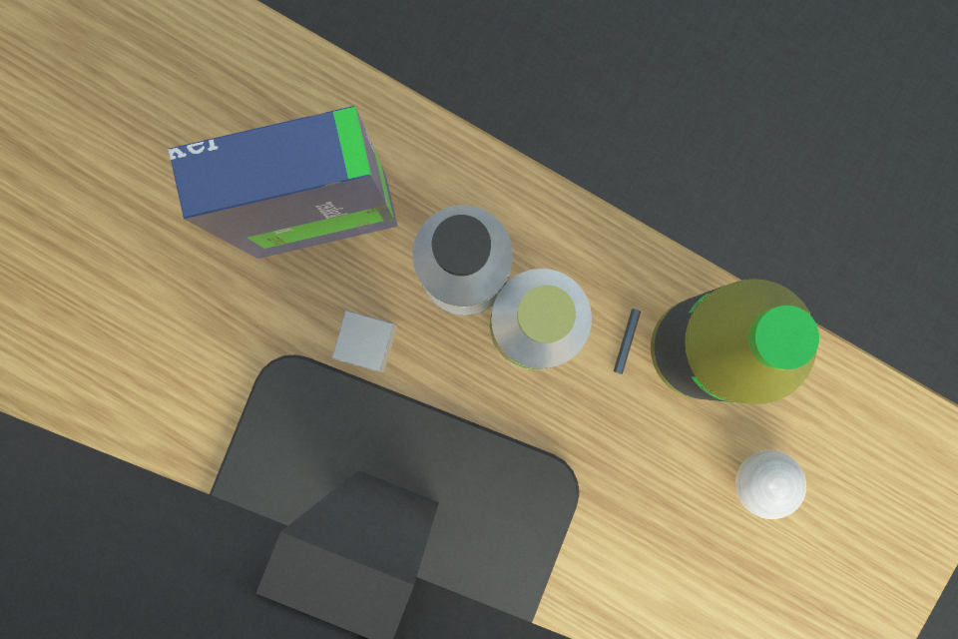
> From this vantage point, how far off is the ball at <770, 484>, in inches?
25.5 inches or so.
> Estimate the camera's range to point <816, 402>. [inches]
Estimated at 27.3 inches.
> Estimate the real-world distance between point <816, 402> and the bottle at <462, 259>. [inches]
Somewhere around 11.3 inches.
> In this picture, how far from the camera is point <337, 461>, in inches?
It's 26.8 inches away.
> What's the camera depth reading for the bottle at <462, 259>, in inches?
Looks like 21.3 inches.
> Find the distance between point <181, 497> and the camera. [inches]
20.9 inches, roughly.
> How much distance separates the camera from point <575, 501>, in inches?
About 26.8 inches from the camera.
